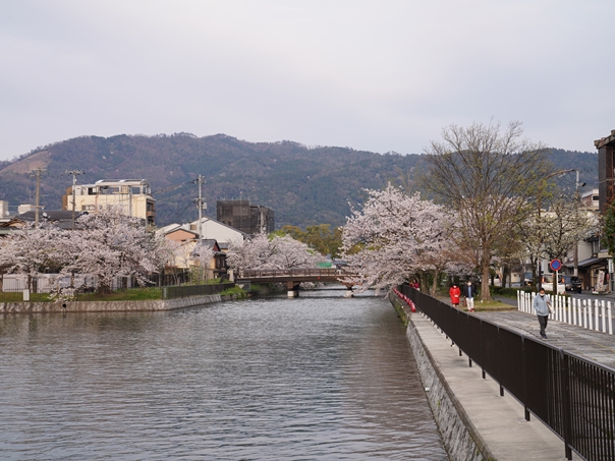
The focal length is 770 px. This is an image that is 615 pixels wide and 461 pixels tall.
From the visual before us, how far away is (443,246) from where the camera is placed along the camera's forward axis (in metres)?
54.6

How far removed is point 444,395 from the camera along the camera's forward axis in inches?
613

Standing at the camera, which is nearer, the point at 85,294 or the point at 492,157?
the point at 492,157

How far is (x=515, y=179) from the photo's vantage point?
167 feet

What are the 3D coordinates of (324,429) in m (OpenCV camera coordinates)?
(0.34, 4.03, 15.61)

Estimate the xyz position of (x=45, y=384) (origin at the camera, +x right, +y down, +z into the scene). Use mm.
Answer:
(-7560, 4434, 22373)

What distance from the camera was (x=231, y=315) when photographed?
190ft

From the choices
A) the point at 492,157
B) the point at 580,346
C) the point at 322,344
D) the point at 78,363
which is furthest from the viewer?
the point at 492,157

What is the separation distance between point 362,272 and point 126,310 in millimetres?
20823

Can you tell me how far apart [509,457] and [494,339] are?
5.08 meters

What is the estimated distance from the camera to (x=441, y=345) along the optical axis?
77.5ft

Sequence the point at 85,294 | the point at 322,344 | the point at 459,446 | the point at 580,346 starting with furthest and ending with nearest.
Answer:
1. the point at 85,294
2. the point at 322,344
3. the point at 580,346
4. the point at 459,446

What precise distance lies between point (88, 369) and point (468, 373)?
13.9m

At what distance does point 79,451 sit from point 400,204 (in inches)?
1747

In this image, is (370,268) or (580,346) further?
(370,268)

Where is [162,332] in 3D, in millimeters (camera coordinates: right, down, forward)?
(-7869, 5523, 42032)

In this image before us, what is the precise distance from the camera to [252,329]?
43.9 meters

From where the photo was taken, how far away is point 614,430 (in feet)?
22.6

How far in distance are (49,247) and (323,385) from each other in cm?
5340

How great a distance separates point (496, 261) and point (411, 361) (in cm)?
3556

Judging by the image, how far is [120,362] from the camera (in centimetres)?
2752

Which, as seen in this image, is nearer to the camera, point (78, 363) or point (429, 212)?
point (78, 363)

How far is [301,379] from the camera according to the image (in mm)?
23033
